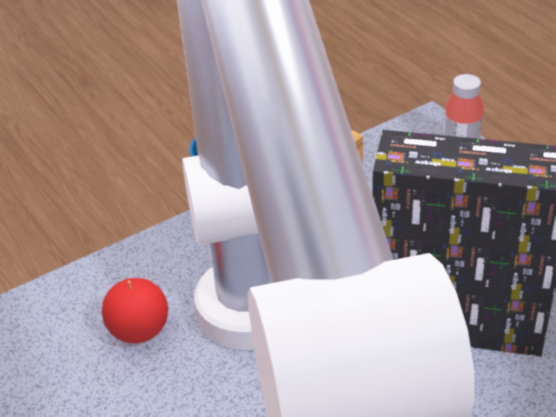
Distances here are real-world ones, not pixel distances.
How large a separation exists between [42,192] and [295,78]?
86.67 inches

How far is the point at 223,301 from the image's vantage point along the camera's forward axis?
0.984 metres

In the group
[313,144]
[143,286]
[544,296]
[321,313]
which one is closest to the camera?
[321,313]

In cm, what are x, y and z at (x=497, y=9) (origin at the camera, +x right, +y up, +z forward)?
(70.9, 64.1, 322.0)

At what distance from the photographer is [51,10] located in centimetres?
334.9

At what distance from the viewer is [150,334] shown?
3.209ft

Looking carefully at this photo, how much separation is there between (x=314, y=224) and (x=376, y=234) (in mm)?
32

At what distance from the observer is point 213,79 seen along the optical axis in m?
0.820

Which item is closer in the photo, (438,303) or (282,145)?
(438,303)

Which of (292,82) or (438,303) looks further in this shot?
(292,82)

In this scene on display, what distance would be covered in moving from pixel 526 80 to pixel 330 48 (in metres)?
0.603

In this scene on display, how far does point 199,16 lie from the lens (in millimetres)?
790

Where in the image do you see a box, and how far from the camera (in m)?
[476, 227], 0.875 m

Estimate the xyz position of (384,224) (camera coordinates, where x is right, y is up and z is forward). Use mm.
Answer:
(96, -14, 897)

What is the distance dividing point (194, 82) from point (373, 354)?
45.0 centimetres

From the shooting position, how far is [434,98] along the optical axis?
9.406ft

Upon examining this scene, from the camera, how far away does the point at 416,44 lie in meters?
3.086

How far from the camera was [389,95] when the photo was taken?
9.472 feet
